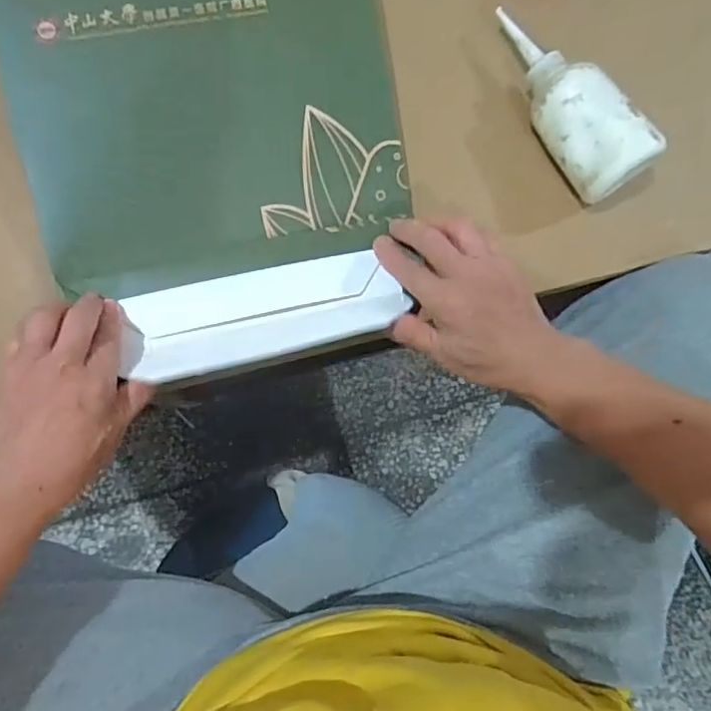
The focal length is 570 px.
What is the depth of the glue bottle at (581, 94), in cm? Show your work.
Edges: (495, 9), (630, 179)
True span ≈ 16.5 cm
Apparent span = √((630 - 495)² + (179 - 9)²) = 217 px
Depth = focal length · true span / apparent span = 570 · 16.5 / 217 = 43.3 cm
